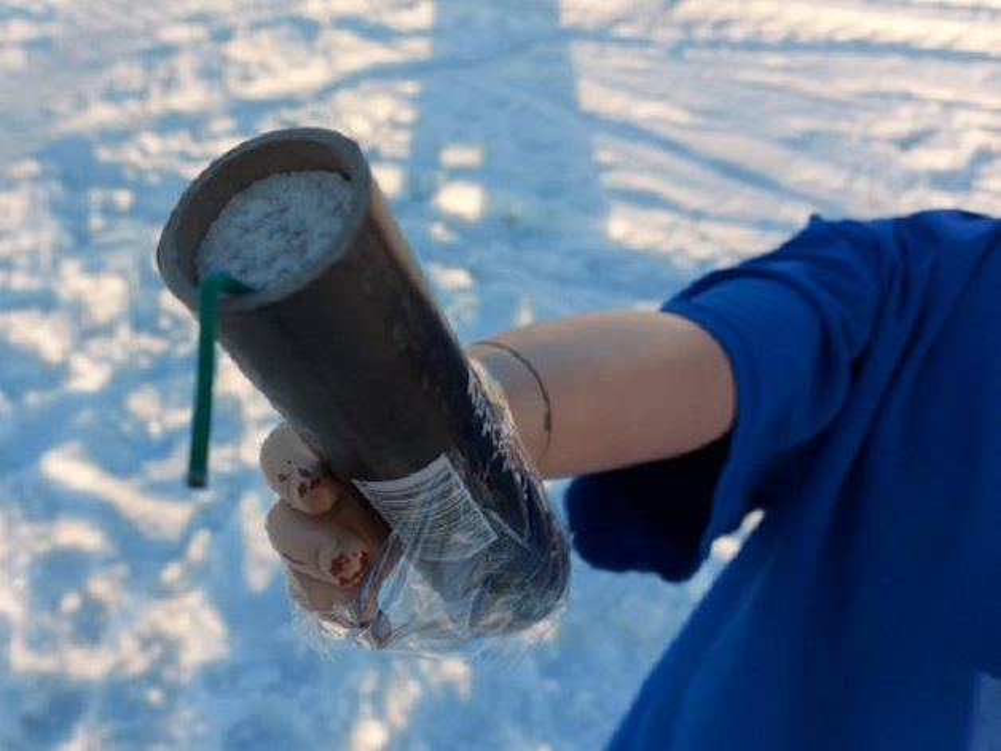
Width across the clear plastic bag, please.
Approximately 3.0 inches.
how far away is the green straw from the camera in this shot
Approximately 18.8 inches.
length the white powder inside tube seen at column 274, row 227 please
Approximately 1.8 inches.
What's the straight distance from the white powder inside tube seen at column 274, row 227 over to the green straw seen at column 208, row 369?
Approximately 1.6 inches.
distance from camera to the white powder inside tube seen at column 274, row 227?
Approximately 19.0 inches.
